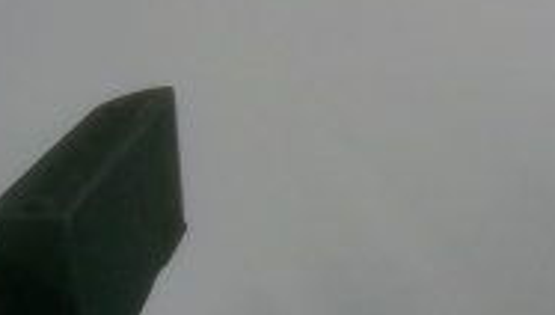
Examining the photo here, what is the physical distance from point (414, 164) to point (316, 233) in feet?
0.147

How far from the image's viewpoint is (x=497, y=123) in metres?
0.240

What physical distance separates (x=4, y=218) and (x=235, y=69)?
7.72 inches

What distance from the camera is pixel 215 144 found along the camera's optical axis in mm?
237

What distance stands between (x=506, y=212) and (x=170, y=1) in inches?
6.76

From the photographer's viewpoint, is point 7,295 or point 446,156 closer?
point 7,295

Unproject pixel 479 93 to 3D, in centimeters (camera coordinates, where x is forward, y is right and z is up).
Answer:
(25.0, 8.1, 2.5)

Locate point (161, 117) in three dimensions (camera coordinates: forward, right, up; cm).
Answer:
(9.6, -1.6, 0.6)

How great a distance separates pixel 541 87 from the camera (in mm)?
251

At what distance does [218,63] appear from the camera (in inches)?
10.42

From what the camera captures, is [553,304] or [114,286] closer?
[114,286]

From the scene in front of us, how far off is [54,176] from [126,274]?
1.6cm

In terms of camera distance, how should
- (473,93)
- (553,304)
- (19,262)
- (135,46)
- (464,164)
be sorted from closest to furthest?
(19,262) → (553,304) → (464,164) → (473,93) → (135,46)

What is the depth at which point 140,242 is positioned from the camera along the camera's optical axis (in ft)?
0.292

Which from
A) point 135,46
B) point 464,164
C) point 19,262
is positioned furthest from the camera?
point 135,46

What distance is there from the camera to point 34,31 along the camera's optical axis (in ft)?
0.919

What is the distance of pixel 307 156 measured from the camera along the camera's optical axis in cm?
23.2

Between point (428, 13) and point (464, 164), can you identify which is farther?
point (428, 13)

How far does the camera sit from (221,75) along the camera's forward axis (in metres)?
0.260

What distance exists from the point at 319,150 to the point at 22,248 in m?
0.168

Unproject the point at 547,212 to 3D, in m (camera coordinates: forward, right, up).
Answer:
(0.213, 0.092, -0.019)

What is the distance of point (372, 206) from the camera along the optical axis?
0.714ft

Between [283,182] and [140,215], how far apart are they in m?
0.138
